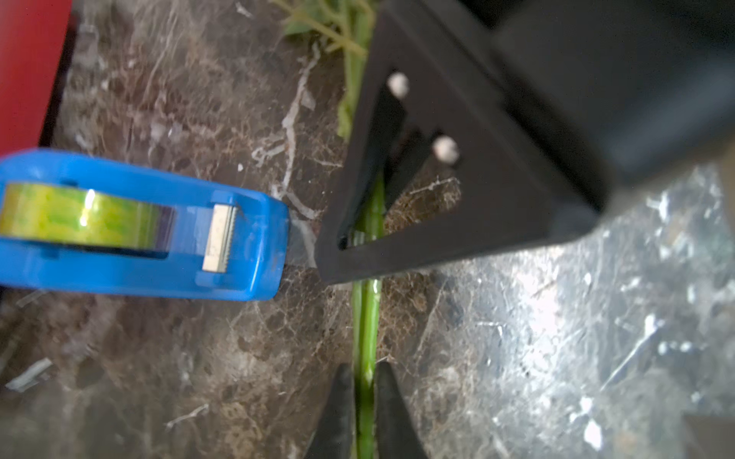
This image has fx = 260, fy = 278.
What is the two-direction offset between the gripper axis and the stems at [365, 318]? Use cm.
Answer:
right by 0.0, up by 2.2
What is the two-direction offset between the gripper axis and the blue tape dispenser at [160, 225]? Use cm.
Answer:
left by 9.0, up by 3.8
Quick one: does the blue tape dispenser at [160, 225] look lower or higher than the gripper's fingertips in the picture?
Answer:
higher
